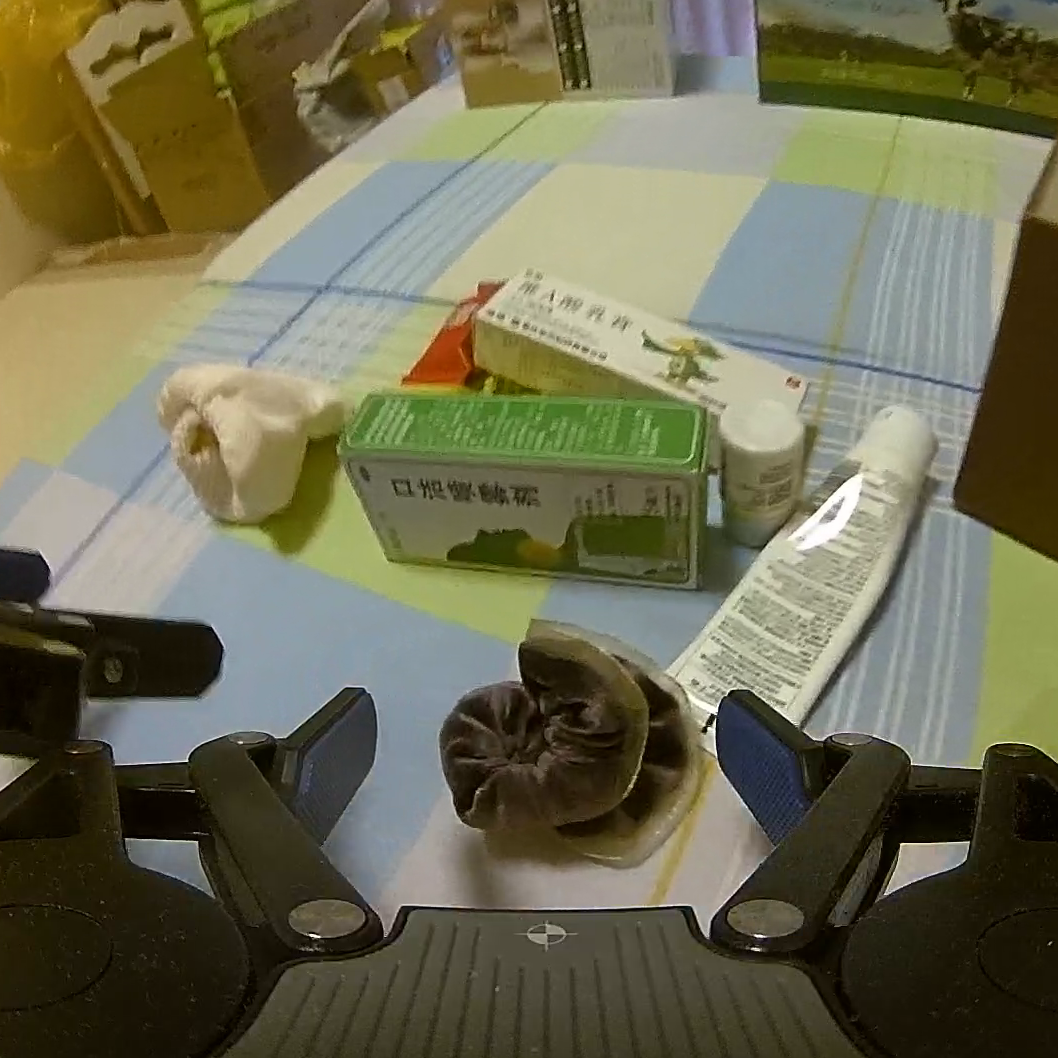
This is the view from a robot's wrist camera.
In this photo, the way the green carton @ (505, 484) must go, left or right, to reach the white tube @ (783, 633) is right.
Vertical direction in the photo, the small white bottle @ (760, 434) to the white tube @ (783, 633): down.
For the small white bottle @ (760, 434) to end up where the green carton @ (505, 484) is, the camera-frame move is 7.8 cm left, 1.6 cm down and 0.4 cm forward.
